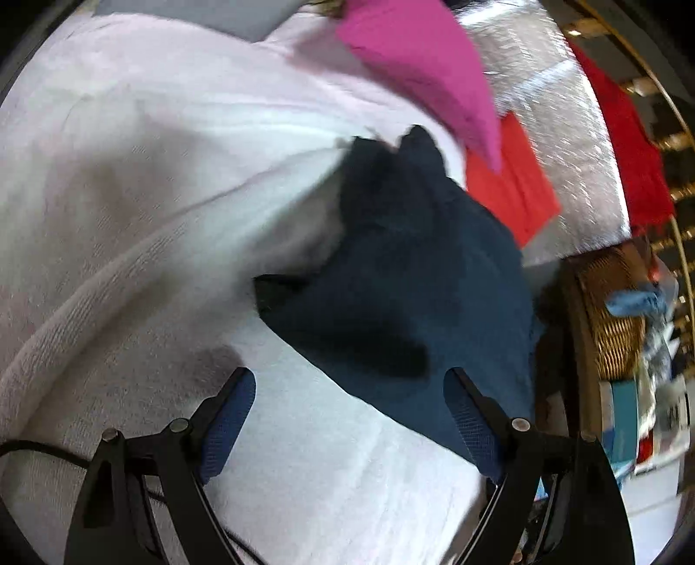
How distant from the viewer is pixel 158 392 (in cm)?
8.0

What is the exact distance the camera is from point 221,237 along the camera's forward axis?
0.375ft

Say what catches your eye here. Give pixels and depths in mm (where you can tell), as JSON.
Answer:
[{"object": "wicker basket", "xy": [617, 322]}, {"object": "silver foil mat", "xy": [564, 131]}, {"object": "white fluffy blanket", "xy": [151, 195], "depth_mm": 92}, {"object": "magenta pillow", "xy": [426, 65]}, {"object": "dark navy garment", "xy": [412, 269]}, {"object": "red cloth", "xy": [513, 187], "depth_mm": 625}]

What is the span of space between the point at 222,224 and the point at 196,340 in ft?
0.184

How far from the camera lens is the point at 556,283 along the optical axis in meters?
0.916

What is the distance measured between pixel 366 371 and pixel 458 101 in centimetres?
35.7

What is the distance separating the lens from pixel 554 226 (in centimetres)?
75.8

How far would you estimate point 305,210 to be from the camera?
0.163 metres

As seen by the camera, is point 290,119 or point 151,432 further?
point 290,119

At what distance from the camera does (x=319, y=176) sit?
181 mm

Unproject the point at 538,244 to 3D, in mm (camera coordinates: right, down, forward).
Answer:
(752, -212, 837)

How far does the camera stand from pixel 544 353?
0.936m

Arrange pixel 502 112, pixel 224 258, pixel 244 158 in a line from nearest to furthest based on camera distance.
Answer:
pixel 224 258
pixel 244 158
pixel 502 112

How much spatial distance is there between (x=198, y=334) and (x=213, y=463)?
5.5 centimetres

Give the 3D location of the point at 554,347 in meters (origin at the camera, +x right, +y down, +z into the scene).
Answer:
(0.933, 0.218, 0.919)

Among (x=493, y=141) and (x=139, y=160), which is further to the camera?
(x=493, y=141)

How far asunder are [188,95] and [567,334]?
4.498ft

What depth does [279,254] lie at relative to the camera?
141 mm
